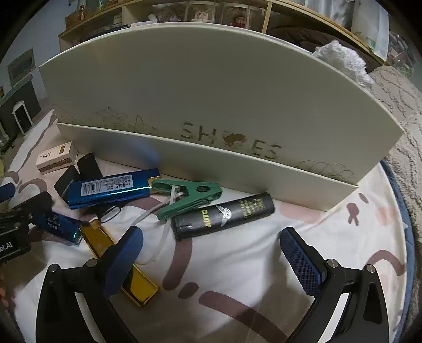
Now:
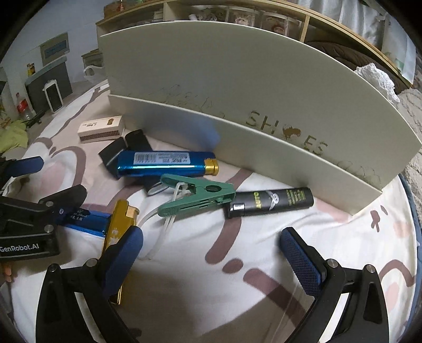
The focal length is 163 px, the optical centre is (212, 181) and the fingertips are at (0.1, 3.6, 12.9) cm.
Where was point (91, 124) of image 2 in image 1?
[46, 155]
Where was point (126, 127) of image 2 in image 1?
[79, 151]
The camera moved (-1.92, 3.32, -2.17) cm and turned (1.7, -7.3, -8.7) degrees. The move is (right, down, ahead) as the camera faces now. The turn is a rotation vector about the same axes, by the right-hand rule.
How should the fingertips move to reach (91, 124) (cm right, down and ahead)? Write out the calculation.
In image 1: (46, 155)
Lens distortion: too large to triangulate
Depth by eye ≈ 13.9 cm
Right of the camera ≈ -13.7 cm
Down from the camera ≈ -6.4 cm
From the fingertips = (right, down, depth) - fingertips = (-13.7, -6.4, 13.9) - (0.1, 3.6, 12.9) = (-13.8, -10.0, 1.0) cm
Between the fingers? no
